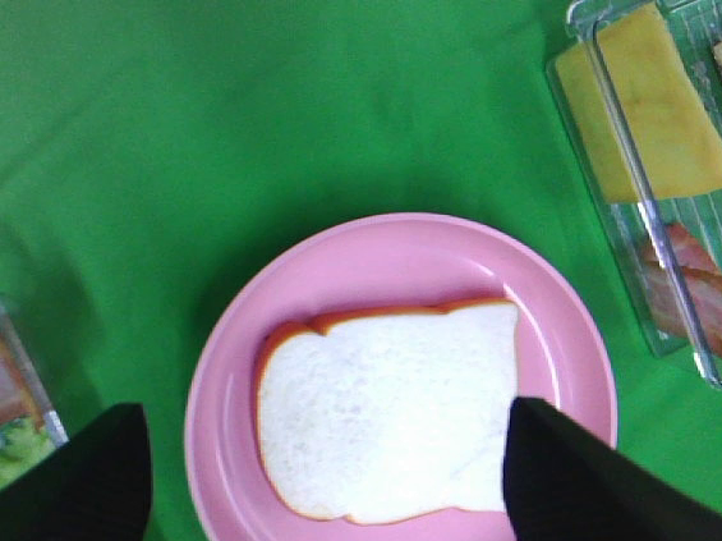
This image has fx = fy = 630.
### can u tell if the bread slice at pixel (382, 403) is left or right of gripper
right

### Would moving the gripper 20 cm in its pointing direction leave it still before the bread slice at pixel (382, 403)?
No

